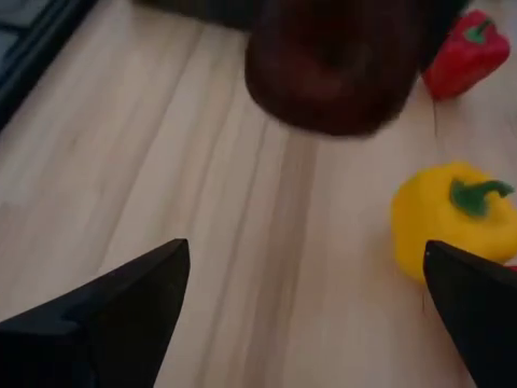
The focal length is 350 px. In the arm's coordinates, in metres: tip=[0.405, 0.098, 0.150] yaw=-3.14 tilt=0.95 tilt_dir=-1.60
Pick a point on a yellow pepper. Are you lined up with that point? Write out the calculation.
Yellow pepper: at (452, 206)
Where the gripper would land if lowered vertically: (287, 351)
Gap right in the picture ≈ 0.094 m
Gap up in the picture ≈ 0.066 m
Picture right, in the arm's axes = (cos(yaw), sin(yaw)) = (cos(-3.14), sin(-3.14)) = (-1.000, -0.002)
Picture up, in the arm's axes = (-sin(yaw), cos(yaw)) = (0.002, -1.000)
Move = gap right × picture right + gap up × picture up = 0.094 × (-1.000, -0.002) + 0.066 × (0.002, -1.000) = (-0.094, -0.066) m
Goal = tip + move = (0.405, 0.098) + (-0.094, -0.066) = (0.311, 0.032) m
Distance to move = √((-0.094)² + (-0.066)²) = 0.115 m
Lined up (within 0.02 m)? 0.115 ≥ 0.02, so no
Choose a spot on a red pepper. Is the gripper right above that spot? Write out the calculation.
Red pepper: at (476, 49)
Where the gripper would land if lowered vertically: (287, 351)
Gap right in the picture ≈ 0.160 m
Gap up in the picture ≈ 0.227 m
Picture right, in the arm's axes = (cos(yaw), sin(yaw)) = (cos(-3.14), sin(-3.14)) = (-1.000, -0.002)
Picture up, in the arm's axes = (-sin(yaw), cos(yaw)) = (0.002, -1.000)
Move = gap right × picture right + gap up × picture up = 0.160 × (-1.000, -0.002) + 0.227 × (0.002, -1.000) = (-0.160, -0.227) m
Goal = tip + move = (0.405, 0.098) + (-0.160, -0.227) = (0.245, -0.129) m
Distance to move = √((-0.160)² + (-0.227)²) = 0.278 m
Lined up (within 0.02 m)? 0.278 ≥ 0.02, so no
